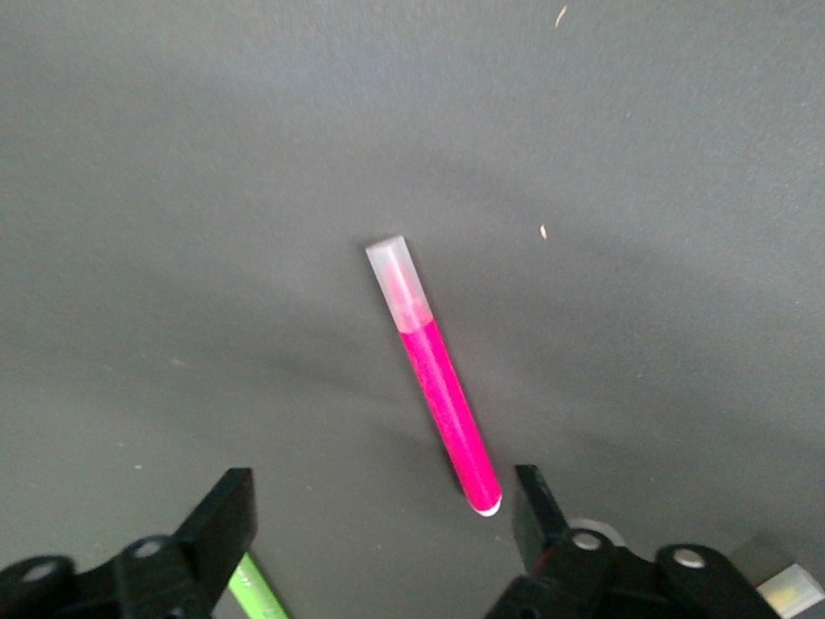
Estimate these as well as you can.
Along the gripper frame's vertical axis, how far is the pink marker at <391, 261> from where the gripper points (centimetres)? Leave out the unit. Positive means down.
-8.0
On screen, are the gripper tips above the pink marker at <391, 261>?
No
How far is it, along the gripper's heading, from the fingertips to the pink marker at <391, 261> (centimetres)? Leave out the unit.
3.7
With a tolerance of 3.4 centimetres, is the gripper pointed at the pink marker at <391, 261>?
No
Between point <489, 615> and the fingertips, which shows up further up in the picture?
The fingertips
